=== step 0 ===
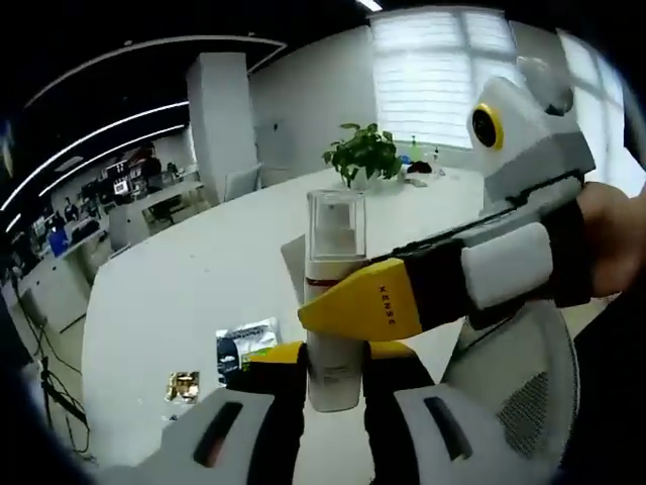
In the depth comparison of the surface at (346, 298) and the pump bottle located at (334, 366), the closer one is the surface at (346, 298).
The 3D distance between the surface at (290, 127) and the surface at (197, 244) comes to 9 ft.
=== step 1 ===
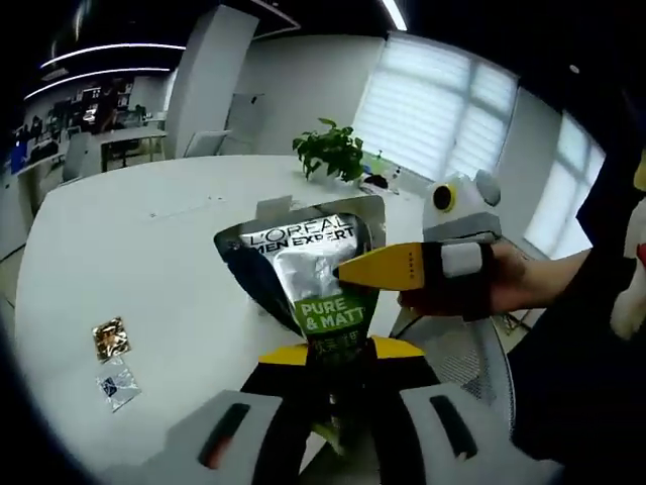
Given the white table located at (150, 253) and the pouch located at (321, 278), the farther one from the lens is the white table.
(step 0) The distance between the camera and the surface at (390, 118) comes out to 7 ft.
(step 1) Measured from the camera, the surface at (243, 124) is 10 ft away.
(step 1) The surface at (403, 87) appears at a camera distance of 6 ft.
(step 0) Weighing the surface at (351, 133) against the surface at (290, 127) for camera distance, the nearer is the surface at (351, 133).
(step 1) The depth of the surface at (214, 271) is 1 ft.
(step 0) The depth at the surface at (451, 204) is 3 ft.
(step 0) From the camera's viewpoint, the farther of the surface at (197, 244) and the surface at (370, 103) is the surface at (370, 103).
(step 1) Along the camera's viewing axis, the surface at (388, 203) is 4 ft out.
